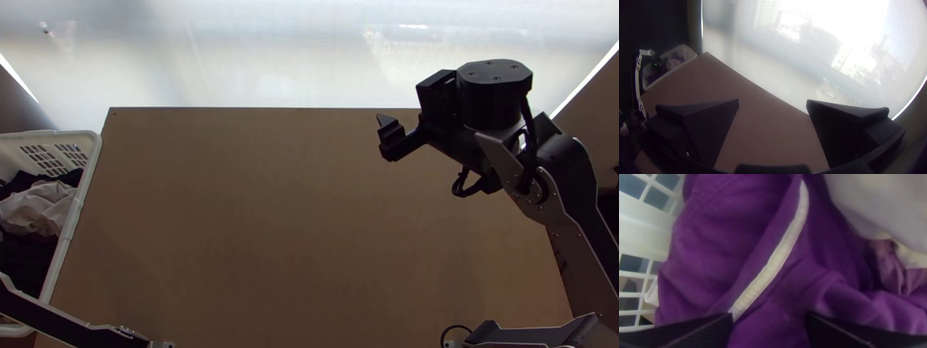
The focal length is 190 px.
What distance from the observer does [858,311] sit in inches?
3.28

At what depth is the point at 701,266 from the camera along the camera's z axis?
0.098m

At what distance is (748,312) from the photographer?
91 millimetres

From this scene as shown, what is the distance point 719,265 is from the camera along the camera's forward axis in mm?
99

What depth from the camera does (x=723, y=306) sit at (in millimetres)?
91

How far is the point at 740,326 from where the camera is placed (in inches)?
3.60

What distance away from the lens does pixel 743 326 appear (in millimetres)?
91

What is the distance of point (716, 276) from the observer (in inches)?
3.86

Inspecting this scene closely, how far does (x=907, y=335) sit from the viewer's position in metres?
0.050

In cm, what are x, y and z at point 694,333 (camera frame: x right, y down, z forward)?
(-2.6, 2.4, 5.6)
